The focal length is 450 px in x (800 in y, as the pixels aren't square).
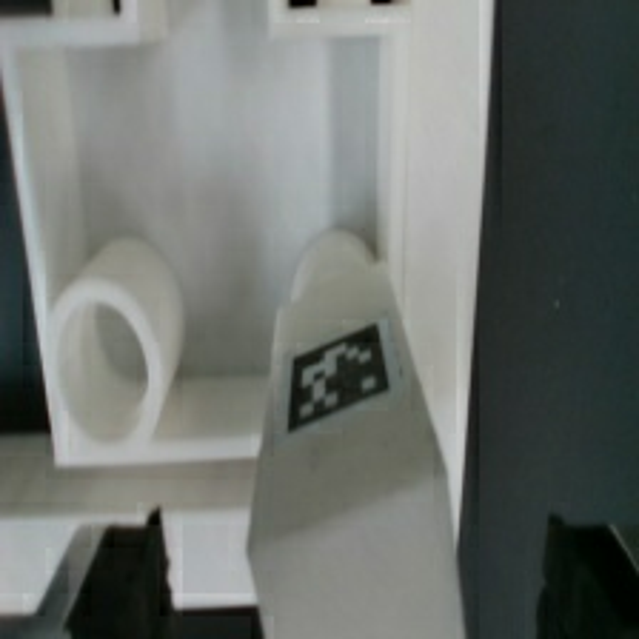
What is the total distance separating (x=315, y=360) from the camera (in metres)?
0.102

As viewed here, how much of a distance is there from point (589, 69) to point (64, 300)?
0.546 ft

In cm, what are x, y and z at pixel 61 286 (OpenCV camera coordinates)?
(-8.0, -0.5, 13.7)

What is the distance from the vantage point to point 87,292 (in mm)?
129

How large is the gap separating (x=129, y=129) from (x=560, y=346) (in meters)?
0.155

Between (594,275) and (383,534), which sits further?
(594,275)

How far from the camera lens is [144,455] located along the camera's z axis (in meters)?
0.141

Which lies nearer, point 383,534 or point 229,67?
point 383,534

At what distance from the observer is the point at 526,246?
0.158 meters

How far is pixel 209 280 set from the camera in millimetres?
154

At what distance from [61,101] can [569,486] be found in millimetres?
195

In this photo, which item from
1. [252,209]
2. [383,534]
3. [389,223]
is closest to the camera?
[383,534]

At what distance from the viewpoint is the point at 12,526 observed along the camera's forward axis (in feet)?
0.460

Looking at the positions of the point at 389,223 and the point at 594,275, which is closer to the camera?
the point at 389,223

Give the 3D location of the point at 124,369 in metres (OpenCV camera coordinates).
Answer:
(-0.070, 0.011, 0.158)

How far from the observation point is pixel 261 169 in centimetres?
14.7

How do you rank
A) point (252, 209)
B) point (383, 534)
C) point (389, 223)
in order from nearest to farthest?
point (383, 534) < point (389, 223) < point (252, 209)

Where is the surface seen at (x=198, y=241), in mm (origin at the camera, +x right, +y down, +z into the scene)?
(-42, -14, 151)

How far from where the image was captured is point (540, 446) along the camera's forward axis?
0.173 meters

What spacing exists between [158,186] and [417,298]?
0.085 meters

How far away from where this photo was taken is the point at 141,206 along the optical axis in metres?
0.148

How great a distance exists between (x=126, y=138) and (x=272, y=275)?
52 millimetres

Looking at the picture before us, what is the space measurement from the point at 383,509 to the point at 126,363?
11.9 centimetres
